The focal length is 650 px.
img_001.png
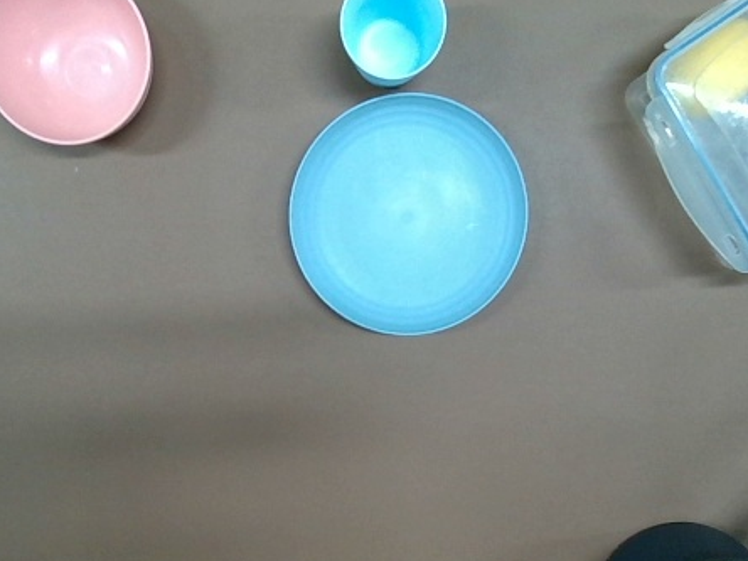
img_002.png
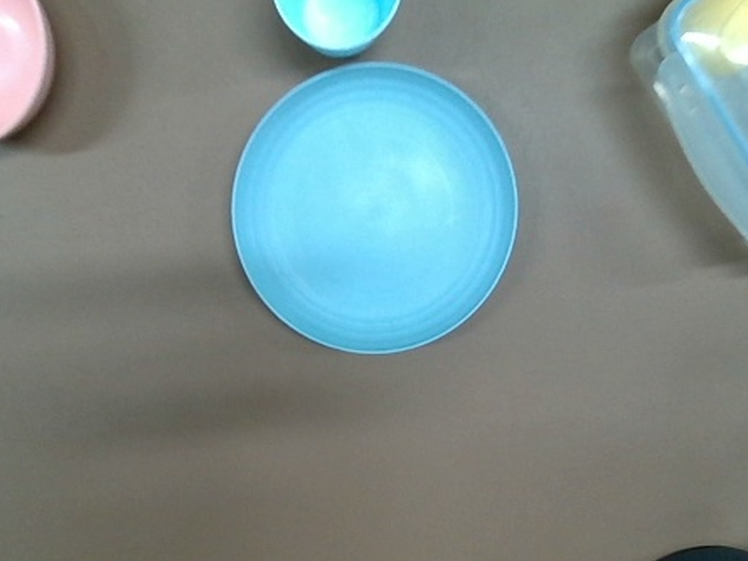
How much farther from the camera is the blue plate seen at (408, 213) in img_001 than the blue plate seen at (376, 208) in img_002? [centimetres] 9.0cm.
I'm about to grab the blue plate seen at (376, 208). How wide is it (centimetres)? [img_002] 20.4cm.
